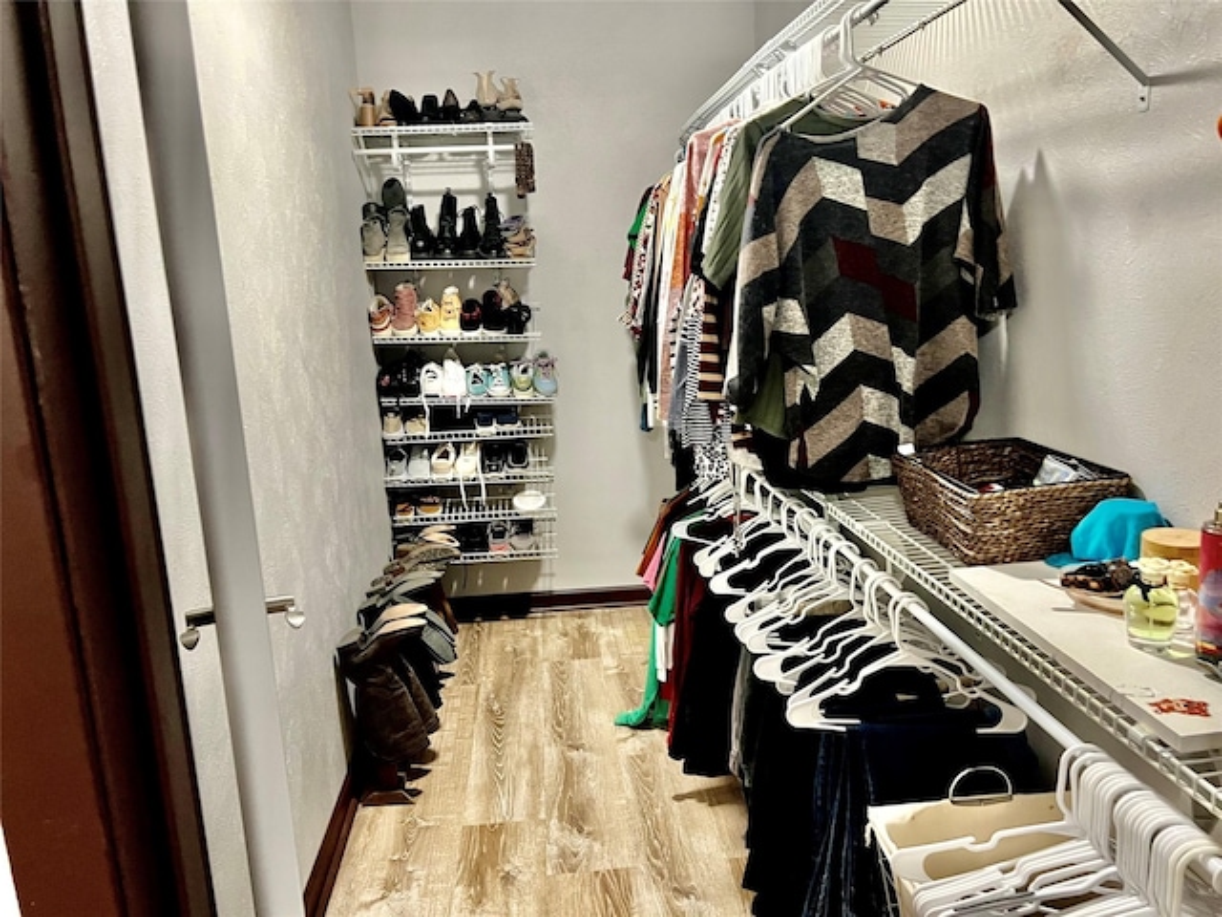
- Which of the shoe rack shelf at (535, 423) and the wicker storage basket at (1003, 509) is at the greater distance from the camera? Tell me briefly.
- The shoe rack shelf is the farther one.
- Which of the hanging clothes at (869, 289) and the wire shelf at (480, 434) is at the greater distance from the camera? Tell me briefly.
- The wire shelf is the farther one.
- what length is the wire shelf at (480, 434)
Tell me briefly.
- That's around 0.63 m.
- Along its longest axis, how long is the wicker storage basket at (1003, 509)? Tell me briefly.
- I'd say 0.36 m.
